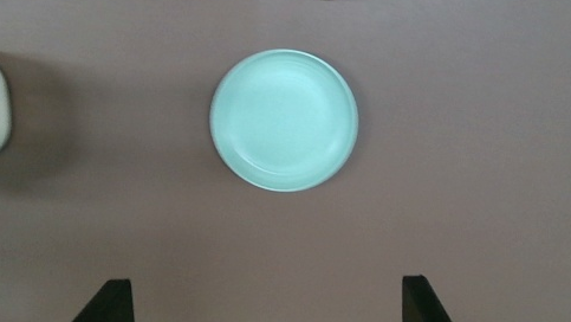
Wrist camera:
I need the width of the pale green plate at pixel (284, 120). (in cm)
20.1
